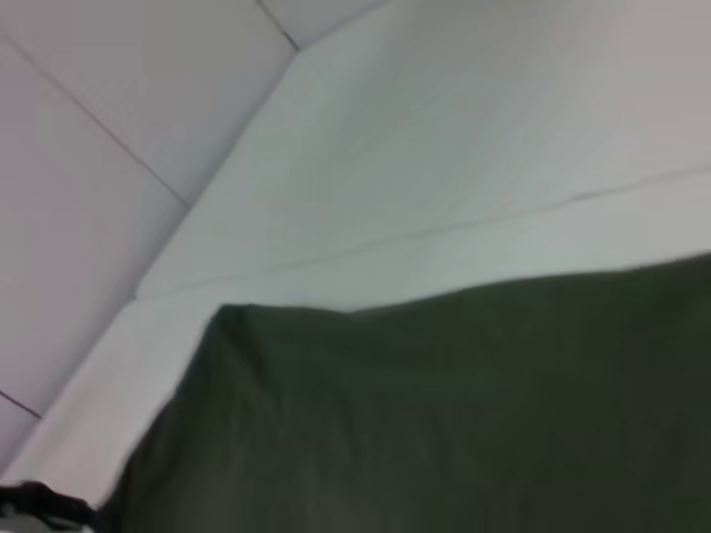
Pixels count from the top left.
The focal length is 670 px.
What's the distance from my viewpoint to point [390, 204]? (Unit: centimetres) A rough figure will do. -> Around 70cm.
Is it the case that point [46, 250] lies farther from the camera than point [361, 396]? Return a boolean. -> True
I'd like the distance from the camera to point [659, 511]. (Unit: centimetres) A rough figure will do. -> Around 31cm.
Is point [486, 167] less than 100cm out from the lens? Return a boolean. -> True
